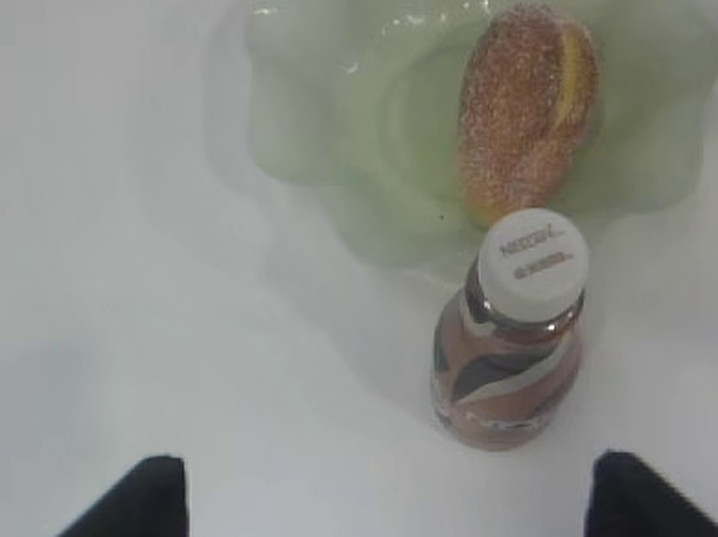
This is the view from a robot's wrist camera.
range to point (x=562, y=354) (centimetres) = 30.8
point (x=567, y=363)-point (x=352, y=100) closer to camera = point (x=567, y=363)
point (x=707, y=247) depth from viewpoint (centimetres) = 43.6
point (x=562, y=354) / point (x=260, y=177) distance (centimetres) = 20.9
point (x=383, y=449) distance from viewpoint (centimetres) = 40.6
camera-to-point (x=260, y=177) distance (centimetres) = 46.2
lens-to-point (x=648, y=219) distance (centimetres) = 44.2
